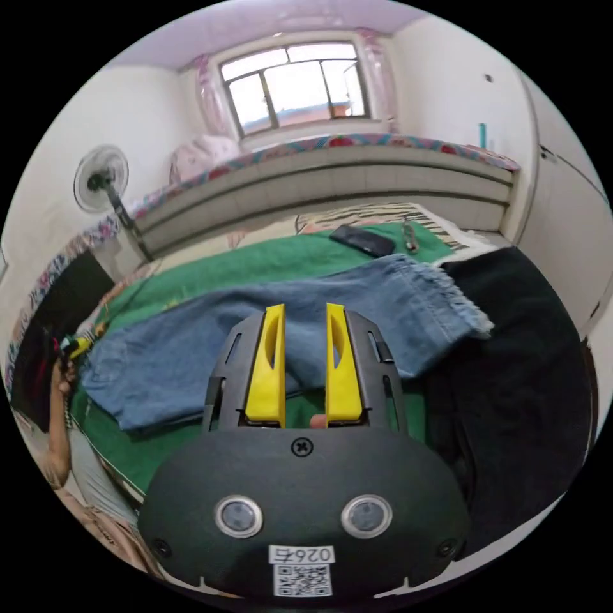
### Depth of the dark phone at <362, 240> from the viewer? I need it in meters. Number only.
0.490

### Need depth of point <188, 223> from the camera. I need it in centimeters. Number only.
118.2

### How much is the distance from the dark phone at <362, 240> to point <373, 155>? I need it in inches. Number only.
36.9

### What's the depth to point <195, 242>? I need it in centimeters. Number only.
130.4

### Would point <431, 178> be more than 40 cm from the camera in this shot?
yes

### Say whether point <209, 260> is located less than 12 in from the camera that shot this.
no

